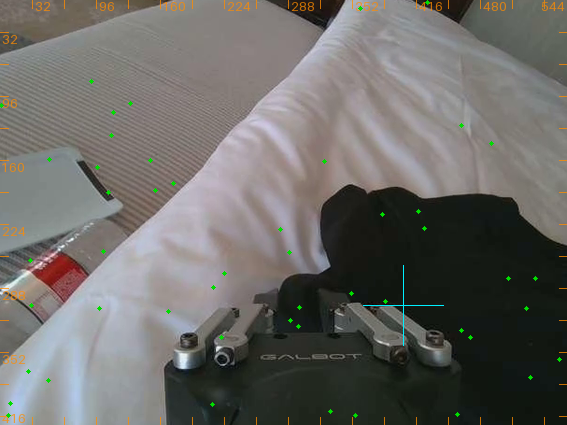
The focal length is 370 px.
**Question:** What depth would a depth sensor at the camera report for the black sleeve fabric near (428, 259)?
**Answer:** about 331 mm

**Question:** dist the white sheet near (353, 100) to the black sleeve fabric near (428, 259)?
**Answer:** about 311 mm

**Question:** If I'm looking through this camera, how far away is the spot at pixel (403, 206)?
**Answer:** about 373 mm

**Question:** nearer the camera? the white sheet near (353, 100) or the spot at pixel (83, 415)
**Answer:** the spot at pixel (83, 415)

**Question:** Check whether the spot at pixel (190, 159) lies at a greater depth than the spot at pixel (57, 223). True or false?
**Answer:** true

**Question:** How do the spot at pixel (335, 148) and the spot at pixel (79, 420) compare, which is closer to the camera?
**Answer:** the spot at pixel (79, 420)

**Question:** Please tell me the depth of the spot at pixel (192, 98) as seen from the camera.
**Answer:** about 731 mm

